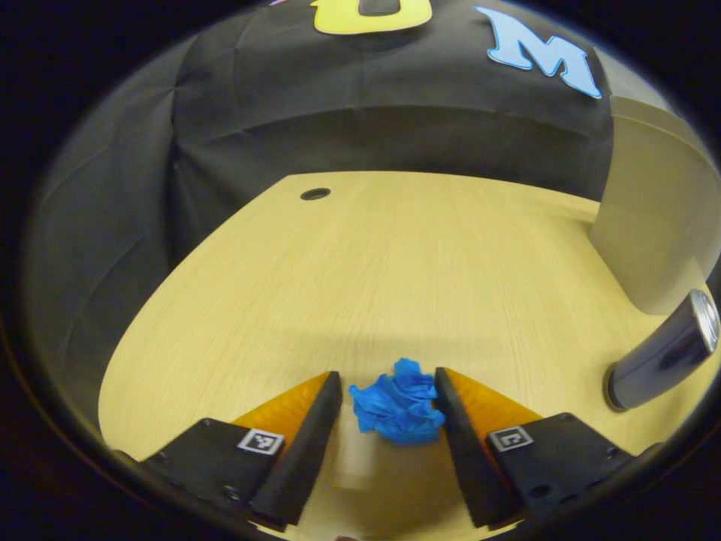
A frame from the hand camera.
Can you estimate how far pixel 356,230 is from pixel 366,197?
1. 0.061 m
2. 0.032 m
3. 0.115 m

3

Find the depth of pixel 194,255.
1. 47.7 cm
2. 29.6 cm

2

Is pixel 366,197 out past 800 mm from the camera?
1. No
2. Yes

1

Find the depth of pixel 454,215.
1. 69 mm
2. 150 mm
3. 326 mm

3

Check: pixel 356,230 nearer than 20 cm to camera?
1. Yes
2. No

2

